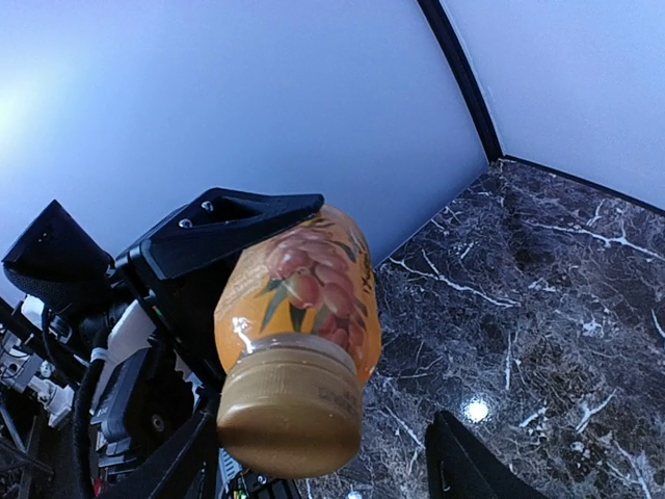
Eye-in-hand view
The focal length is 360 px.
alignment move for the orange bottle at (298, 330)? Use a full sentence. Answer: For a straight-on approach to the orange bottle at (298, 330), shift the end effector 0.7 centimeters to the left and 2.2 centimeters up.
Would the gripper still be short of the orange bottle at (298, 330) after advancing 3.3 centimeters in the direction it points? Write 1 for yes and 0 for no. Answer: 0
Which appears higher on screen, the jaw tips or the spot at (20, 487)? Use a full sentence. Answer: In the image, the jaw tips appear higher than the spot at (20, 487).
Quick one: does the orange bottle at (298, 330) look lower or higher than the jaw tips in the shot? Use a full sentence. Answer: The orange bottle at (298, 330) is higher in the shot.
